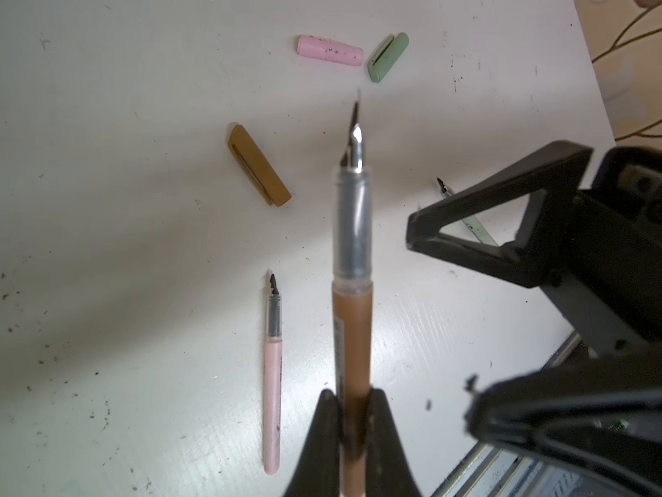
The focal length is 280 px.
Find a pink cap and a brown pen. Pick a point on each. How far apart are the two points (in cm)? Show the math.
Pink cap: at (325, 49), depth ≈ 22.8 cm
Brown pen: at (352, 285), depth ≈ 7.3 cm
Difference across the image ≈ 16.4 cm
Depth difference = 22.8 - 7.3 = 15.5 cm
Total distance = sqrt(difference across the image^2 + depth difference^2) = sqrt(16.4^2 + 15.5^2) = 22.6 cm
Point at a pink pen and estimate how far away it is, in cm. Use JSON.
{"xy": [272, 354], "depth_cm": 18.8}
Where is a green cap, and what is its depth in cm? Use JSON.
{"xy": [396, 44], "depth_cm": 26.1}
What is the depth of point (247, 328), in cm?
19.2
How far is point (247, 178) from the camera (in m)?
0.201
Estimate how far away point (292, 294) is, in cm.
20.7
